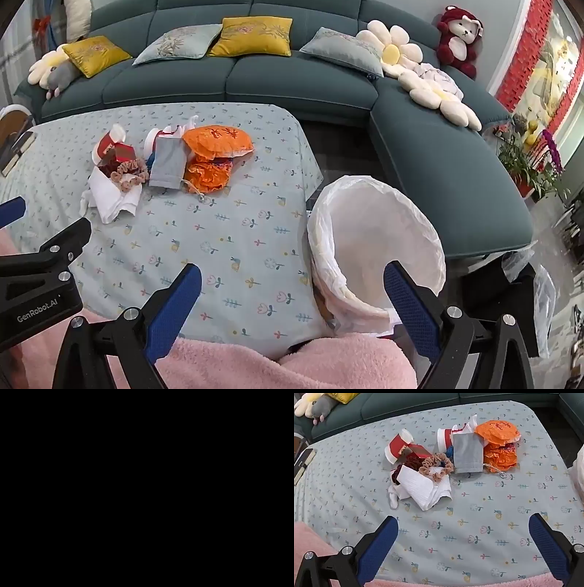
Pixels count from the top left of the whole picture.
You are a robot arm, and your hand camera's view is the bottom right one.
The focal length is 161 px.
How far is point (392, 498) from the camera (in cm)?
34.3
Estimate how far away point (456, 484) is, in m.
0.361
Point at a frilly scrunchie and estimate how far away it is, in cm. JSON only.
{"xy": [436, 465], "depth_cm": 39.5}
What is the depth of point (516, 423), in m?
0.473
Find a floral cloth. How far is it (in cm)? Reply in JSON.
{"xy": [474, 534], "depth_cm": 28.4}
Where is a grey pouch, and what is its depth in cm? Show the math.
Pixel: (468, 452)
Edges: (467, 433), (468, 472)
Apparent size = √((468 - 467)² + (472 - 433)²) = 39 px
Physical size ≈ 9.2 cm
Distance = focal length · physical size / apparent size = 161 · 9.2 / 39 = 38.0 cm
